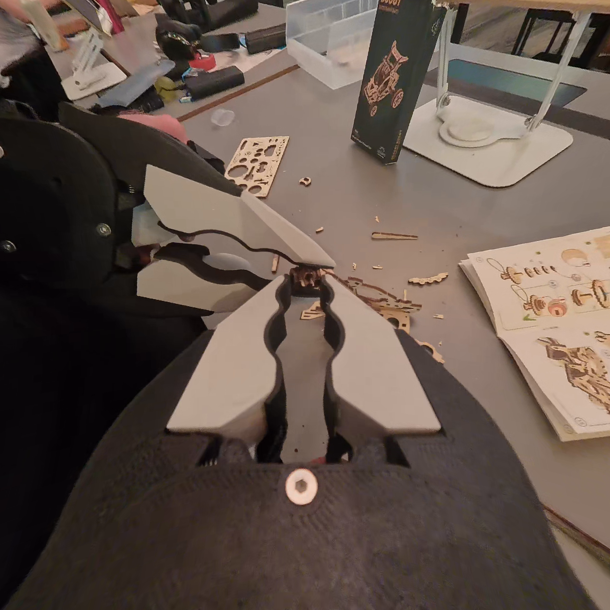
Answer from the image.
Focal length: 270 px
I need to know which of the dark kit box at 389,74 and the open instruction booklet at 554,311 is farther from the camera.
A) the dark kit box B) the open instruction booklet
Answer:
A) the dark kit box
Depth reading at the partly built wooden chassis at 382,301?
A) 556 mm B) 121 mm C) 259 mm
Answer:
C) 259 mm
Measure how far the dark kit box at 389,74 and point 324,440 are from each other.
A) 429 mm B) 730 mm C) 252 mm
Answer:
A) 429 mm
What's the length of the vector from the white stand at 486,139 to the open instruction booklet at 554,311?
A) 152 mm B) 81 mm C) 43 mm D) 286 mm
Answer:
D) 286 mm
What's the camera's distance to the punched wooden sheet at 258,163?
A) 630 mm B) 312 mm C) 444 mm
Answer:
C) 444 mm
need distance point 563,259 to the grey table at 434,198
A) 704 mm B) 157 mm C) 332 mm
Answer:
B) 157 mm
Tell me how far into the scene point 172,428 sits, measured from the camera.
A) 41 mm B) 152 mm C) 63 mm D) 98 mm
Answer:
C) 63 mm
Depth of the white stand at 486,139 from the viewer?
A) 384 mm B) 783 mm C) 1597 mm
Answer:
A) 384 mm
